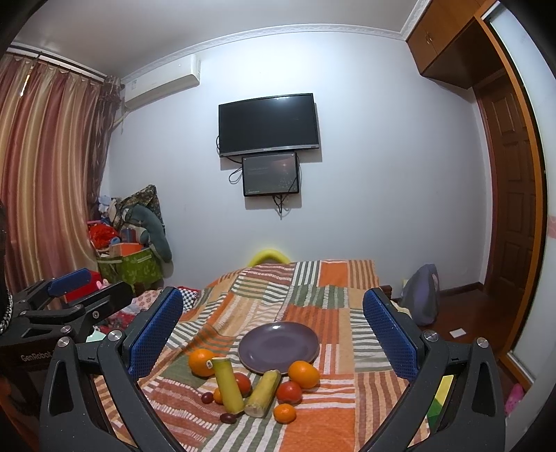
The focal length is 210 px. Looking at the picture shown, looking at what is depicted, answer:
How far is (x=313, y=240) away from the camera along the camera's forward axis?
5.105 ft

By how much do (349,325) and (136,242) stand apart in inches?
65.22

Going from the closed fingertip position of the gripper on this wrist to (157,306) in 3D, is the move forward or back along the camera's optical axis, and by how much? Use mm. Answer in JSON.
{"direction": "back", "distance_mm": 39}

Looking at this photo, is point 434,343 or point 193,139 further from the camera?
point 193,139

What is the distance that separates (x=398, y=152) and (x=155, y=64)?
2.424m

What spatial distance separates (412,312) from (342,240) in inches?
30.08

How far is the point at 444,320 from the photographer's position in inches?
45.42

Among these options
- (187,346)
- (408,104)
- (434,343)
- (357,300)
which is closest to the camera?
(434,343)

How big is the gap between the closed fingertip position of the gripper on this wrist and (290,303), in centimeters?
58.8

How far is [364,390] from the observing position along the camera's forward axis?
293mm

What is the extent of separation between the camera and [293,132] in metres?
1.395

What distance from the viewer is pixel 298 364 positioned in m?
0.345

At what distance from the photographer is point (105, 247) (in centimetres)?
137.0

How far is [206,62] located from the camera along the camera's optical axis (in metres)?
1.461

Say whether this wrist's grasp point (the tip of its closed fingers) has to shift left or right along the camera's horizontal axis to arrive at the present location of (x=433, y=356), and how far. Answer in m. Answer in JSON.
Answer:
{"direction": "right", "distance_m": 0.059}

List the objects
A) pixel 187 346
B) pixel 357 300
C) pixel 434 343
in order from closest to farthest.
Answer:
pixel 434 343
pixel 187 346
pixel 357 300

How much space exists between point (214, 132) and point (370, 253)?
1538mm

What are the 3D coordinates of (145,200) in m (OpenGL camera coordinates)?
(-1.082, 0.255, -1.606)

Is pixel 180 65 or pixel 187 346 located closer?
pixel 187 346

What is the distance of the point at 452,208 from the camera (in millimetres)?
1332

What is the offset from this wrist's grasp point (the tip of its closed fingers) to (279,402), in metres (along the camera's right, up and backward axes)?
(0.013, -0.276, -0.170)

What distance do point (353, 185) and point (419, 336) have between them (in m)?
1.530

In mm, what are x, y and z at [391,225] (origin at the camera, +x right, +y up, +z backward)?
(904, 36, -1449)

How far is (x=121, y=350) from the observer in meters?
0.061

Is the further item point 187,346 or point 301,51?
point 301,51

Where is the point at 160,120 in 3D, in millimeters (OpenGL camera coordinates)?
(-1028, 1021, -1605)

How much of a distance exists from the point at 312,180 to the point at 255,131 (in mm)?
548
